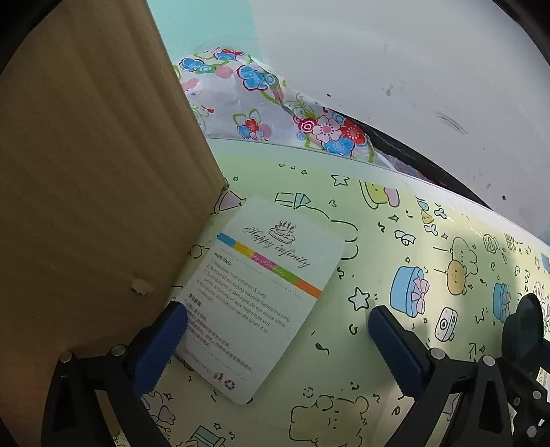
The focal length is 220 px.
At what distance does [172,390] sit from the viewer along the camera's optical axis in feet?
0.305

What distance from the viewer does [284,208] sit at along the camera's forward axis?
14.2cm

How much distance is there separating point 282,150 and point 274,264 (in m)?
0.094

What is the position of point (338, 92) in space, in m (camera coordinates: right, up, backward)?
(0.127, 0.266, -0.369)

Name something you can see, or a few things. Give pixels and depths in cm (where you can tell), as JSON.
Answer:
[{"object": "white card", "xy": [262, 299], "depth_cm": 11.6}, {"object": "brown cardboard box", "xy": [90, 179]}, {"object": "table", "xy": [339, 366], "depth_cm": 9.5}]

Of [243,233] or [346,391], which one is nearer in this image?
[346,391]

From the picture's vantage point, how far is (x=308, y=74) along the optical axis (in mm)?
375

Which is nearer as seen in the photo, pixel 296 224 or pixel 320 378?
pixel 320 378

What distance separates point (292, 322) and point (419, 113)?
39.0 cm

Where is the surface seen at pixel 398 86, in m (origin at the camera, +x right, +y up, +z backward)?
(0.209, 0.239, -0.274)

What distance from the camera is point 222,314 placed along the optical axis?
0.114 m

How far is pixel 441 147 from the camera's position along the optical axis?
29.6 centimetres

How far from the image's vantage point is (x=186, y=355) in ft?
0.340

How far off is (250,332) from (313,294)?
4.1 centimetres

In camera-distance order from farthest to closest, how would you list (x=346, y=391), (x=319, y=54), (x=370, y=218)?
(x=319, y=54)
(x=370, y=218)
(x=346, y=391)

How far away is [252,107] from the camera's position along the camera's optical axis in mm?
436

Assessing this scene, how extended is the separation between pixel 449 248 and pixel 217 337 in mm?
162

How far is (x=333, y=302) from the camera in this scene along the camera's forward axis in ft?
0.367
